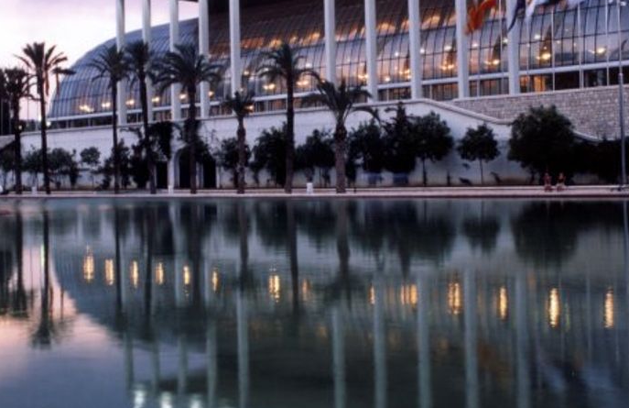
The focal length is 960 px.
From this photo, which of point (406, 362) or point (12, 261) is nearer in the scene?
point (406, 362)

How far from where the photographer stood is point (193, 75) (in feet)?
231

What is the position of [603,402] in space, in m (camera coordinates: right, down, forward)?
(2.41, 1.65, 8.01)

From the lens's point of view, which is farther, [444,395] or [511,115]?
[511,115]

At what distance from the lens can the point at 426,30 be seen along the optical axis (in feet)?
258

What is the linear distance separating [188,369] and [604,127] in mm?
52813

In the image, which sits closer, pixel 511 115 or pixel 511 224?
pixel 511 224

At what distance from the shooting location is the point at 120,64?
78.6m

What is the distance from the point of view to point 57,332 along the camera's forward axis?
40.2 ft

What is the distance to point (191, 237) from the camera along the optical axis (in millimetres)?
27512

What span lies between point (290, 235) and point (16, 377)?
1742 cm

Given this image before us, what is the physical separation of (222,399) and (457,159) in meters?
56.5

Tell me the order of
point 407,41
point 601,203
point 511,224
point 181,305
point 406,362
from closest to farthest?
point 406,362 → point 181,305 → point 511,224 → point 601,203 → point 407,41

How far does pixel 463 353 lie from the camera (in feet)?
33.0

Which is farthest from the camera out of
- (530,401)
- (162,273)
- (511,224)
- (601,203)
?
(601,203)

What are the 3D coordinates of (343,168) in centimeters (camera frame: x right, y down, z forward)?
(191, -232, 6231)

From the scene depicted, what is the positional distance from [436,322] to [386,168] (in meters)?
54.5

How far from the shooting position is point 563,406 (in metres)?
7.89

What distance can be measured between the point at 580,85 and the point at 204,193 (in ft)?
92.3

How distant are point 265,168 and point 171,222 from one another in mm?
40028

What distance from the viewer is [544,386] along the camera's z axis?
856cm

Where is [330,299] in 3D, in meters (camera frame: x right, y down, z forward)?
(0.23, 1.38, 14.05)

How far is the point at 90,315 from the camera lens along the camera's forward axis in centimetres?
1344
